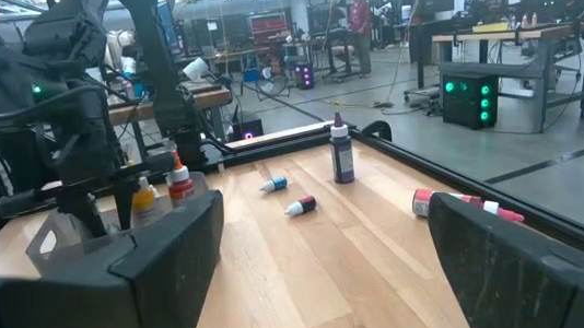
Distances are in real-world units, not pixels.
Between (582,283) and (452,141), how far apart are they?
10.264ft

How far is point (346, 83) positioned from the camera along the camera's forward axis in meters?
4.620

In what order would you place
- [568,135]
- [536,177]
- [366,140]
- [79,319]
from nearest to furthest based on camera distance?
1. [79,319]
2. [366,140]
3. [536,177]
4. [568,135]

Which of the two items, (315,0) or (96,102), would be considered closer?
(96,102)

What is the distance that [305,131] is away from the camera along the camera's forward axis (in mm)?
871

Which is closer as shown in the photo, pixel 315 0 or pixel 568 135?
pixel 568 135

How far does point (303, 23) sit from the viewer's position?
4540mm

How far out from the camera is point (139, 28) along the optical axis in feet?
1.996

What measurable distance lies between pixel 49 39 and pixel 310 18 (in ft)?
14.715

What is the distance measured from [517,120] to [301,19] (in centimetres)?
279.0

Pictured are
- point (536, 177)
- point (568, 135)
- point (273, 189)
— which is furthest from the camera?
point (568, 135)

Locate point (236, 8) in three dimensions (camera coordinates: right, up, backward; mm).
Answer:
(-678, 1917, -4285)

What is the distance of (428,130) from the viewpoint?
3197 millimetres

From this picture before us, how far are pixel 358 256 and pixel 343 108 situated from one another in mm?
3447

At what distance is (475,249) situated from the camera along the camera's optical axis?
0.276 feet

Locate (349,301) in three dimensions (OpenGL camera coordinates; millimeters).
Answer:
(56, -133, -346)

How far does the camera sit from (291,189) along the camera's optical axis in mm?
610

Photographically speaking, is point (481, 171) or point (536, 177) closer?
point (536, 177)

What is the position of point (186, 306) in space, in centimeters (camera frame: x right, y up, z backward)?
(-2.4, -3.3, -8.2)

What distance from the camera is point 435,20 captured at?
3300mm

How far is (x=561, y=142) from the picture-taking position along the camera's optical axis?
2.564m

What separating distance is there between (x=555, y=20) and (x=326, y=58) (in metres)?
2.771

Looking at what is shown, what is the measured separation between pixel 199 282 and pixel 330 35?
15.756 feet
